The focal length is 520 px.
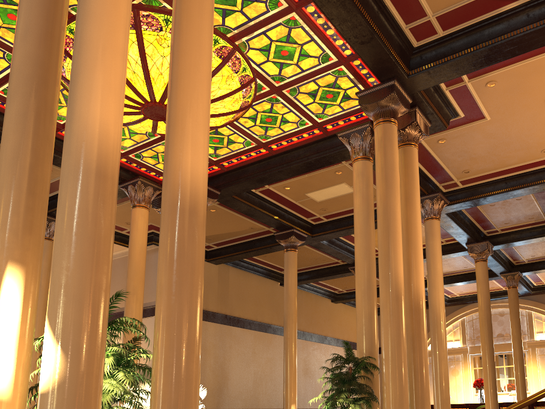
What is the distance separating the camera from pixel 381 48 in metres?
7.47

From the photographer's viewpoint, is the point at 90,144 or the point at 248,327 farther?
the point at 248,327

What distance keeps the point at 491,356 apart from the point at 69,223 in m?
13.2

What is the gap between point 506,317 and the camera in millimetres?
21655

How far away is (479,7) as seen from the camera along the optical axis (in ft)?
23.5

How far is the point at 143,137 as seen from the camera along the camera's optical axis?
10366mm

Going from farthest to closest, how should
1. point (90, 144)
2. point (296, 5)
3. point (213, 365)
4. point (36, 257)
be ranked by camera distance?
point (213, 365), point (296, 5), point (36, 257), point (90, 144)

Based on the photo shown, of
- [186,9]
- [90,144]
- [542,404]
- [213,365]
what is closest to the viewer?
[90,144]

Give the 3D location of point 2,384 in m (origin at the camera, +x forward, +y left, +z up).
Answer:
(3.49, 1.78, -1.19)

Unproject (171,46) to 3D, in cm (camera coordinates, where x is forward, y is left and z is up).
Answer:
(477, 84, 127)

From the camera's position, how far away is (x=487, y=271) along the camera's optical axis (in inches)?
571

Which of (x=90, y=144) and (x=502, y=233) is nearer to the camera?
(x=90, y=144)

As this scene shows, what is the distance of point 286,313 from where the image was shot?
13251 mm

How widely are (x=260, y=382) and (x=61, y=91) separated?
1173 centimetres

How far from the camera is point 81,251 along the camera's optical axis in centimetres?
331

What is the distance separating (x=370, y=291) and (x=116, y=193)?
5468mm

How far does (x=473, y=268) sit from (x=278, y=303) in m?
7.27

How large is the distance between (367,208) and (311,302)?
12902 mm

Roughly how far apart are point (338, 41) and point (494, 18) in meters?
2.09

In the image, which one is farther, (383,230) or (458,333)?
(458,333)

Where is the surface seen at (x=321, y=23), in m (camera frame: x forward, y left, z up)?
(7.52, -0.64, 2.36)

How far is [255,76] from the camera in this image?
845 centimetres

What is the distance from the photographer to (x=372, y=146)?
365 inches
